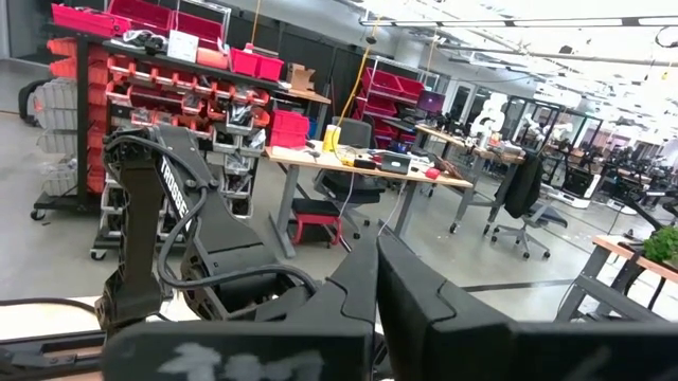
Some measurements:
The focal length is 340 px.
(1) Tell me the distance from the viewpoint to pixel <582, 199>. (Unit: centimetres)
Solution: 542.1 centimetres
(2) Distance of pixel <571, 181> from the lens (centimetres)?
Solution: 543.2 centimetres
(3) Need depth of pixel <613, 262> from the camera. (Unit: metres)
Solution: 2.306 metres
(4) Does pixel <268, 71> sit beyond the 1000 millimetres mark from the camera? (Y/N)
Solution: Y
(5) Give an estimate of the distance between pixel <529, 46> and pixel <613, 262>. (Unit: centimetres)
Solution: 410.1 centimetres
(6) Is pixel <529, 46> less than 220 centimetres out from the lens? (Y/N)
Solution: N
